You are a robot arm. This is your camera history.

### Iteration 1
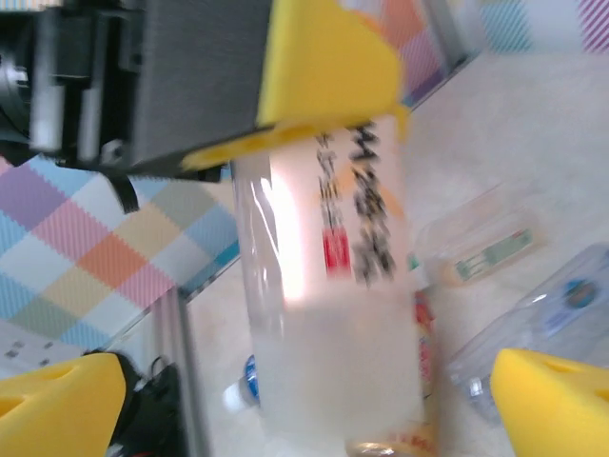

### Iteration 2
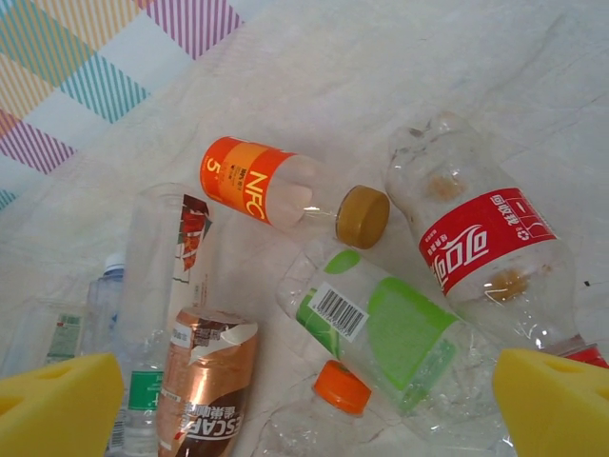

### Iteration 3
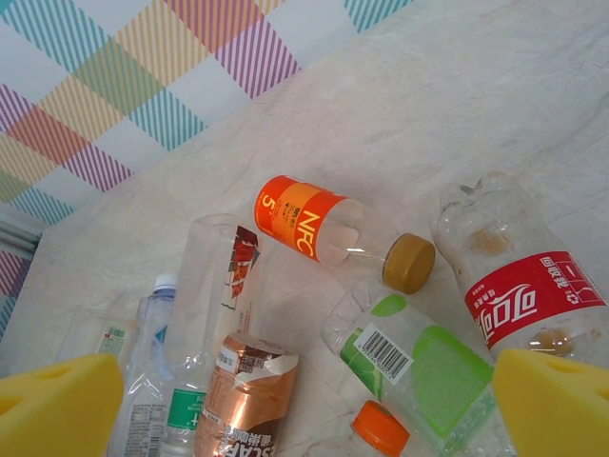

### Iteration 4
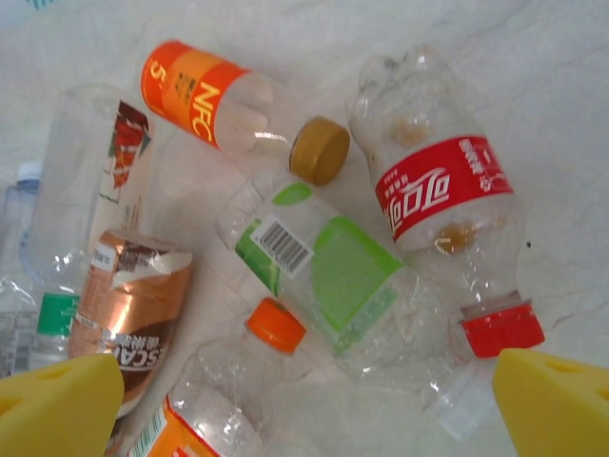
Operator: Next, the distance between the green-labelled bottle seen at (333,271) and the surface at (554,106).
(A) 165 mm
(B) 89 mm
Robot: (A) 165 mm
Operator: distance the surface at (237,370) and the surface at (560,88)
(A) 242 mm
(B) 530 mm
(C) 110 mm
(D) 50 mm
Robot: (A) 242 mm
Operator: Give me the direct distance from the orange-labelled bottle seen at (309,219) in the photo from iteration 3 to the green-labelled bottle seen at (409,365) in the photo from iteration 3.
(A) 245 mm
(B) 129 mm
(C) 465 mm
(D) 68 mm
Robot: (B) 129 mm
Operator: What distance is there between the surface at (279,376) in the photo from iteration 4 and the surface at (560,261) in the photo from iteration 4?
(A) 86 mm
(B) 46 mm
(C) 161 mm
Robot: (C) 161 mm
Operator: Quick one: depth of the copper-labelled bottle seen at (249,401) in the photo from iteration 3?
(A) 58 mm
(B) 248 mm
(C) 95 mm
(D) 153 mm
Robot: (B) 248 mm
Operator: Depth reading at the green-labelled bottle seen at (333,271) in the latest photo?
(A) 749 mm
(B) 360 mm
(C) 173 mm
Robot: (C) 173 mm
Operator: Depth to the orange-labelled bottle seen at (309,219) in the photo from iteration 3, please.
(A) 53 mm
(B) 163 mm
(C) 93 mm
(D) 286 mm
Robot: (D) 286 mm
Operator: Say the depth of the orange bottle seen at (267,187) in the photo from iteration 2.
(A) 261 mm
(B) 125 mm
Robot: (A) 261 mm
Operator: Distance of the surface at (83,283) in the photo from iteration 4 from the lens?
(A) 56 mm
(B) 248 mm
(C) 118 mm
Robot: (B) 248 mm
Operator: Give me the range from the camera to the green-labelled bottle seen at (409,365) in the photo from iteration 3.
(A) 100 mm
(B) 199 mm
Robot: (B) 199 mm
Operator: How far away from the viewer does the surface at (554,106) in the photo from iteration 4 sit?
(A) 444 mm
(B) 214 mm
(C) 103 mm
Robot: (B) 214 mm
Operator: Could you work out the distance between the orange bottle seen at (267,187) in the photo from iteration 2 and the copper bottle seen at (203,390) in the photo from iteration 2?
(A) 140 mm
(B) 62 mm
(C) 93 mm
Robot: (A) 140 mm
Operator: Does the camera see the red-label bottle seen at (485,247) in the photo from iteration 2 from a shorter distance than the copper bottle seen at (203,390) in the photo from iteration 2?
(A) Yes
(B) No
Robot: (A) Yes
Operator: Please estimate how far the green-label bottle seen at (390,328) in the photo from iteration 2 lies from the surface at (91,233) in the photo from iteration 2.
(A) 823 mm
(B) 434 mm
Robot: (B) 434 mm
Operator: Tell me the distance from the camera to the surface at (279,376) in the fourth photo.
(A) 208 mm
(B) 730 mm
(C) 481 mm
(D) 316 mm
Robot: (A) 208 mm
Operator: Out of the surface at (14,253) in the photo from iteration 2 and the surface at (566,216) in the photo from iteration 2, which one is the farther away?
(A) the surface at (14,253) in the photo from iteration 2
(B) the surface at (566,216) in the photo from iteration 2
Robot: (A) the surface at (14,253) in the photo from iteration 2
